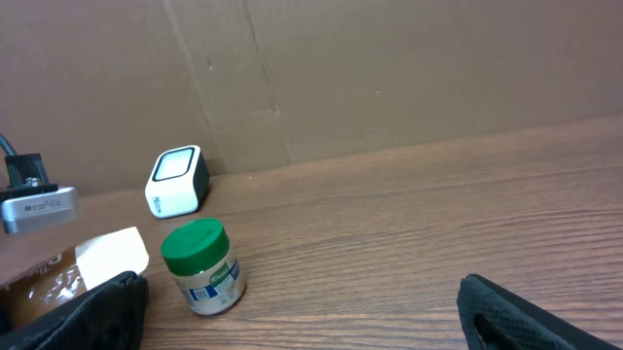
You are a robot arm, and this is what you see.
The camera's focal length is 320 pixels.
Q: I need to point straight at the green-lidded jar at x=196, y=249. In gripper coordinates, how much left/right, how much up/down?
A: 11 cm left / 12 cm down.
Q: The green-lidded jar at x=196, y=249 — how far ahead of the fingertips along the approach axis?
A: 18 cm.
